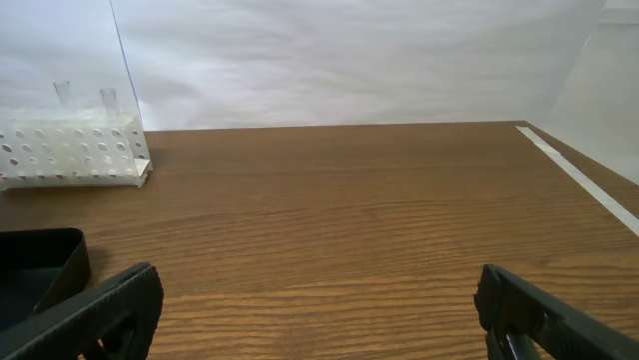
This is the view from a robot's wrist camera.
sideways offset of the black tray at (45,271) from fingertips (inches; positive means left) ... +10.7
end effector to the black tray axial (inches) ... 5.0
